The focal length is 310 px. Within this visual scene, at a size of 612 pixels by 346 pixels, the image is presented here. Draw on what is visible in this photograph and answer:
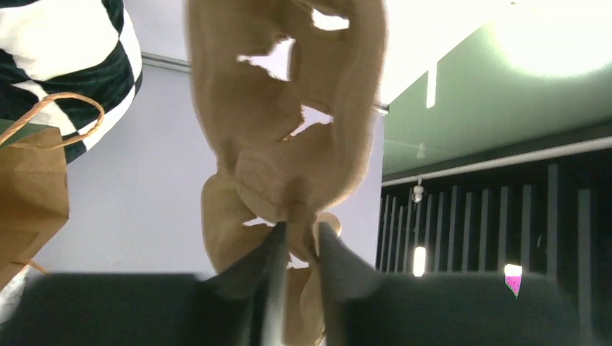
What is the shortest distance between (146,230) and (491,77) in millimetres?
1790

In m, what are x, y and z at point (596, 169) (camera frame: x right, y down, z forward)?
(1.867, -0.026, 1.973)

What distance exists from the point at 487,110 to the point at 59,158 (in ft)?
7.381

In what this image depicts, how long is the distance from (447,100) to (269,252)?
2126 mm

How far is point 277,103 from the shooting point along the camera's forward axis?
0.522 feet

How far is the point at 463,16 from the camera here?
0.676m

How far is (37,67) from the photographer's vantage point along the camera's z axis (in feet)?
1.507

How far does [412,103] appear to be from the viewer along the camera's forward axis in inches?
81.32

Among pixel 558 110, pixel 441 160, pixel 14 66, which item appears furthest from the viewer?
pixel 441 160

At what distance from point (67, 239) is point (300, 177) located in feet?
3.166

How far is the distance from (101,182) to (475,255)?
9.408ft

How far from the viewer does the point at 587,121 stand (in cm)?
196.9

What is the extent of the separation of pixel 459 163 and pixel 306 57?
2.886 metres

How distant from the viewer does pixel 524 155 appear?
2227 millimetres

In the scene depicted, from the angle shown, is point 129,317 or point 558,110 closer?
point 129,317

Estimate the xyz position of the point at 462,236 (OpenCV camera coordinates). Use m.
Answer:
(1.418, 0.575, 2.794)

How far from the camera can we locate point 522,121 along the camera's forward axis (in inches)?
81.35

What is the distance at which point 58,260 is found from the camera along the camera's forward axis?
0.832m

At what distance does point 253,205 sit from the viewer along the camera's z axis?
160 mm

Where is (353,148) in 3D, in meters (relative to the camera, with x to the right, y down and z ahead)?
(0.021, -0.011, 0.139)

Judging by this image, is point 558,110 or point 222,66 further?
point 558,110

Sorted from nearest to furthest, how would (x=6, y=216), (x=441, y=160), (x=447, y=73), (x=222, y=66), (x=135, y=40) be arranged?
(x=222, y=66)
(x=6, y=216)
(x=135, y=40)
(x=447, y=73)
(x=441, y=160)

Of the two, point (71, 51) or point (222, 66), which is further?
point (71, 51)
